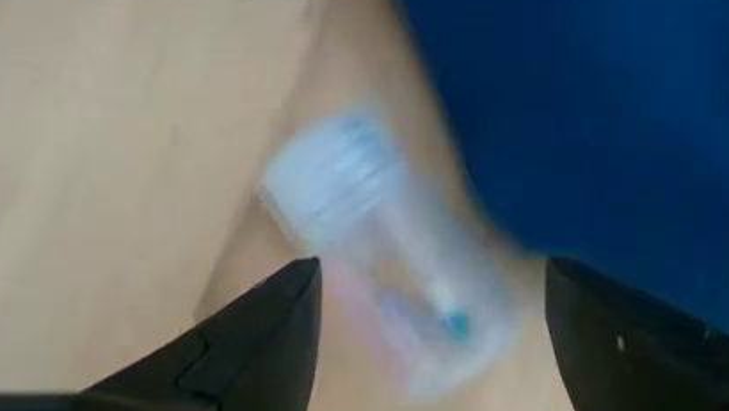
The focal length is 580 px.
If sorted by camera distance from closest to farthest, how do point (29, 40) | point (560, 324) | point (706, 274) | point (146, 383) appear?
1. point (146, 383)
2. point (560, 324)
3. point (706, 274)
4. point (29, 40)

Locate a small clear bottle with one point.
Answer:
[384,257]

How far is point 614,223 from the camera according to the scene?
4.67 inches

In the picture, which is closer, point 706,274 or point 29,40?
point 706,274

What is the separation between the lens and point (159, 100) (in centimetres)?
14.5

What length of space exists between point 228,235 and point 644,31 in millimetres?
101

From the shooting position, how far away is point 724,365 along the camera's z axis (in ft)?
0.21

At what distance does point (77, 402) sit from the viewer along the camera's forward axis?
3.6 centimetres

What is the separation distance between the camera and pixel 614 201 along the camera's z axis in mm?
116

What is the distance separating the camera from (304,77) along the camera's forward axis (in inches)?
6.11

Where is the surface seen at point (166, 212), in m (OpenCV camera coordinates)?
(-0.047, 0.002, 0.140)

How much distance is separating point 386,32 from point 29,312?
0.11 m

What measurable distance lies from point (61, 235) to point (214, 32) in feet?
0.21

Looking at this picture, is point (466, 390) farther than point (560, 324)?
Yes

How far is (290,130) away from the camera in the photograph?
151mm

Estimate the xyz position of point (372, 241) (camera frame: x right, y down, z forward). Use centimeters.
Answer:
(0.2, 0.9, 14.9)

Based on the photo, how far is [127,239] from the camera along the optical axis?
0.14 metres

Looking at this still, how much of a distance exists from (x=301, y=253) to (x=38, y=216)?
0.199ft
